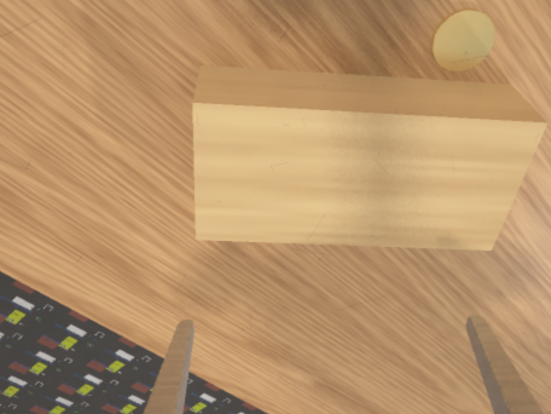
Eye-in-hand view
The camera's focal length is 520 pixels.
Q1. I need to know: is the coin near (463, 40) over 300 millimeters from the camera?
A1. no

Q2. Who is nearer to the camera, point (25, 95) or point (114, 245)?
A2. point (25, 95)

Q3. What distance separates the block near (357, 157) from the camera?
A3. 150 millimeters

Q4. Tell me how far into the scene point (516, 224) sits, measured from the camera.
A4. 201 millimeters

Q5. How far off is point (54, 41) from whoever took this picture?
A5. 153 millimeters

